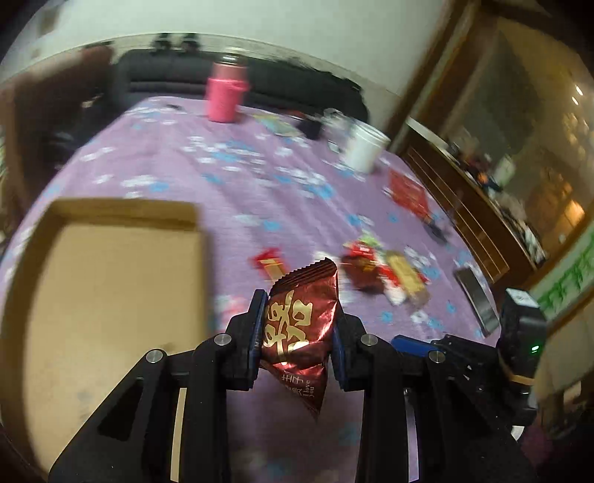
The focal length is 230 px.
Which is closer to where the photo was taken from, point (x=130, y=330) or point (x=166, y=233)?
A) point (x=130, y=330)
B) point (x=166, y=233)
A)
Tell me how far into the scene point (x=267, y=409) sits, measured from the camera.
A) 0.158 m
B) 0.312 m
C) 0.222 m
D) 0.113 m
A)
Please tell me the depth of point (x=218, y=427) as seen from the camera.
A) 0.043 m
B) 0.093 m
A)
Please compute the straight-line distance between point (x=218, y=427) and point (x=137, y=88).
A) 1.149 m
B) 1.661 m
B)
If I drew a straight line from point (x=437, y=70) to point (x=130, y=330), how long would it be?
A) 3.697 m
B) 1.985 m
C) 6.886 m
B)
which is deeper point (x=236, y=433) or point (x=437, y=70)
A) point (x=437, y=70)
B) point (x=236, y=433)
A)
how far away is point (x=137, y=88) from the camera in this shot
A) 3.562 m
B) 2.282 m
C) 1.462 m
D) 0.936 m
D)
